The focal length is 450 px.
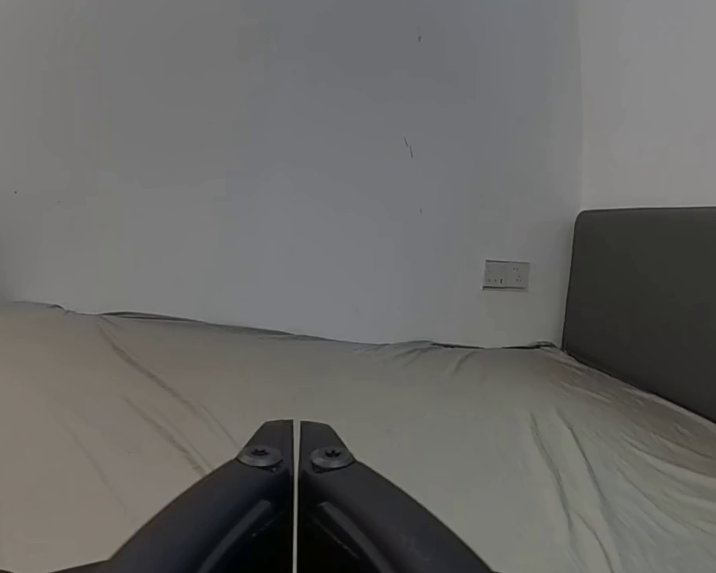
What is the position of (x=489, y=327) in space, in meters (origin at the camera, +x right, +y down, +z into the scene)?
(0.468, 0.152, 1.570)

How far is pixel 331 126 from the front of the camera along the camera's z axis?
1.39 metres

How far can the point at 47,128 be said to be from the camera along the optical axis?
49.08 inches

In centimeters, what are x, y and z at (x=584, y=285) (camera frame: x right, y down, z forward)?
(77.3, 1.6, 142.8)

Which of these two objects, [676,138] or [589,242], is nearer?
[676,138]

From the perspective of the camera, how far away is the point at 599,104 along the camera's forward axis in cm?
139.7

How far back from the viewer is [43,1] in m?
1.15

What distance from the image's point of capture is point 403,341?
1.53m

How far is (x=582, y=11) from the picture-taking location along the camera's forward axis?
4.628 ft

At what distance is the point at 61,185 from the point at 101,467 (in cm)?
114.8

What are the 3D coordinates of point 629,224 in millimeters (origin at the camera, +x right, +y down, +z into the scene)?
(822, -159, 1207)

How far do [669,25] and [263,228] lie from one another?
4.734ft

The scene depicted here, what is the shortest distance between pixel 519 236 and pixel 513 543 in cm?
118.8

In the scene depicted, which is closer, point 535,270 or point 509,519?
point 509,519

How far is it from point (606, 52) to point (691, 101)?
0.47 m

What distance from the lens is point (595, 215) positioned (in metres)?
1.38

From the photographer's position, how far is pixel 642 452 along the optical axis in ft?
2.50

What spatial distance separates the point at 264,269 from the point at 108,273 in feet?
1.77

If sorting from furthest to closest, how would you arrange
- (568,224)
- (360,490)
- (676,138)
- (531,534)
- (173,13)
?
(568,224) > (173,13) > (676,138) > (531,534) > (360,490)

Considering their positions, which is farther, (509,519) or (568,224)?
(568,224)

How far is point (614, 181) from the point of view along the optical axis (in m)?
1.35

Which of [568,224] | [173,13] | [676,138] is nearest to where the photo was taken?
[676,138]

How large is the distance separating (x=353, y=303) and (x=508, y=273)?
0.56m
